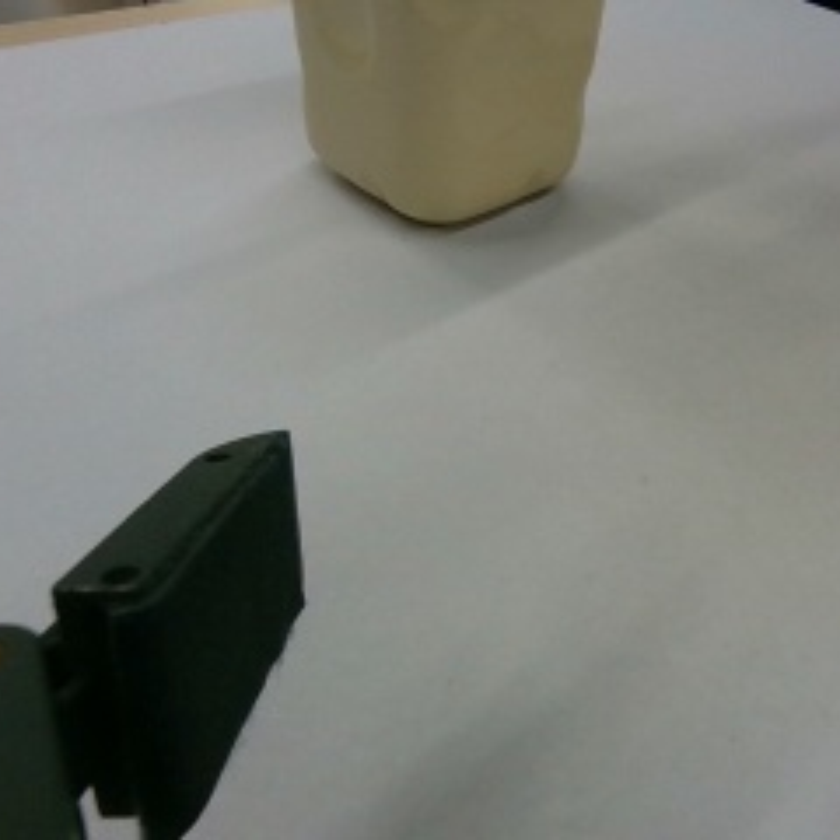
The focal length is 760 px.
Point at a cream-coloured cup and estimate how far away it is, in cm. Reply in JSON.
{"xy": [442, 78], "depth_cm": 22.5}
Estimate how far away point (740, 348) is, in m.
0.239
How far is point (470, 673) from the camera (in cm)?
15.1
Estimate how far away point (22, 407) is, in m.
0.190
